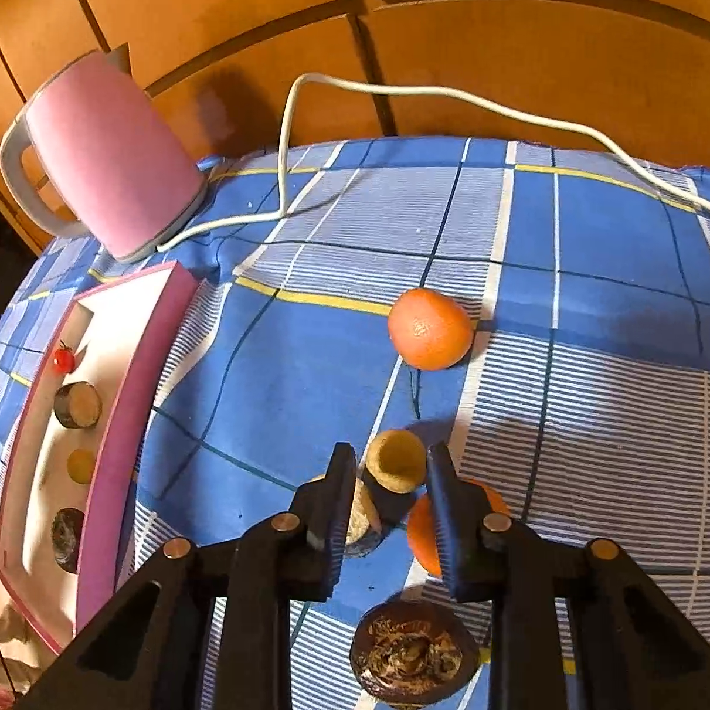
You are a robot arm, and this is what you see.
- If objects are stored in an array ordered by image column, with index 0 at the left, which gets index 0: the orange at <431, 332> or the pink kettle at <115, 163>?
= the pink kettle
- If the camera moved only as far as the pink kettle at <115, 163> is away, would it still fall short of the orange at <431, 332>?
= no
- If this photo were converted to a disparity image with closer points shown lighter, which would be darker, the orange at <431, 332> or the pink kettle at <115, 163>?
= the pink kettle
- If someone said the orange at <431, 332> is to the right of the pink kettle at <115, 163> in this photo, would they be wrong?
= no
- Suppose the image is rotated 180 degrees. Which of the orange at <431, 332> or the pink kettle at <115, 163> would end up nearer the bottom edge?
= the pink kettle
- To crop the orange at <431, 332> out of the photo while keeping the pink kettle at <115, 163>, which edge should you trim from: top or bottom?
= bottom
